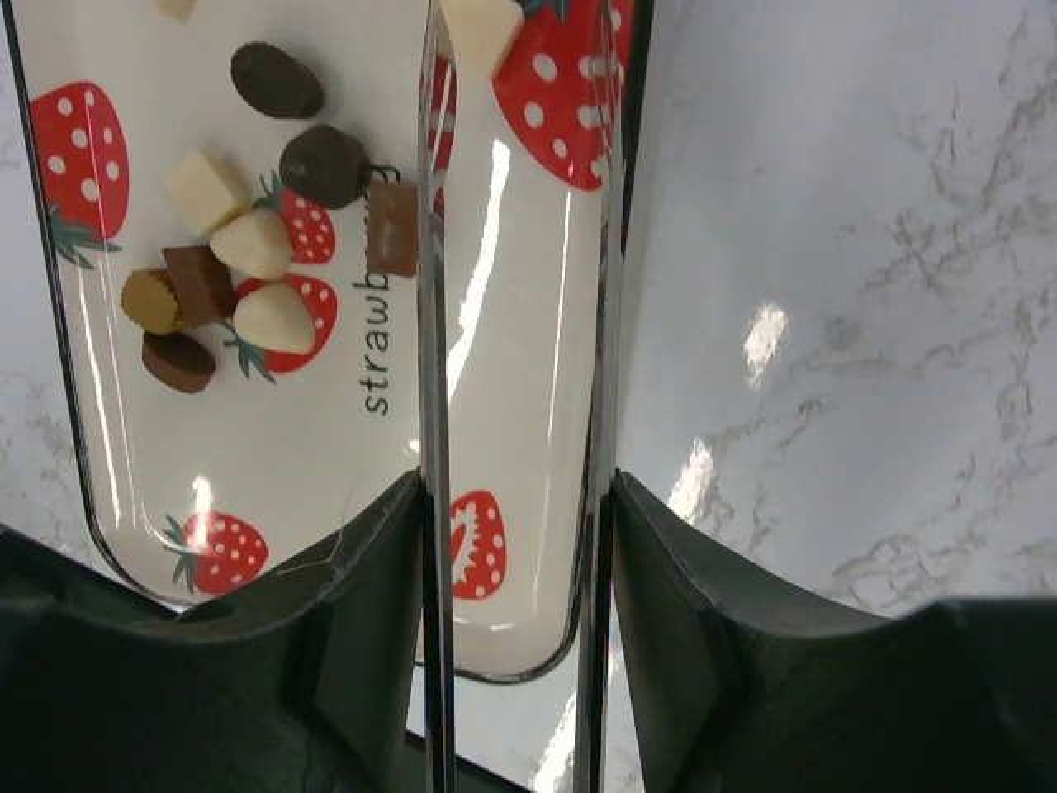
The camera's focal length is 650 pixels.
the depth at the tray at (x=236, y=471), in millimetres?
323 mm.
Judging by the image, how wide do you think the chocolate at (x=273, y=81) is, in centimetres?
2.4 cm.
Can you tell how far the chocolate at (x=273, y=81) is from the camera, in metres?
0.238 m.
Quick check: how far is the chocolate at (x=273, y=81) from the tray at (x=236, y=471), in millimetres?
184 mm.
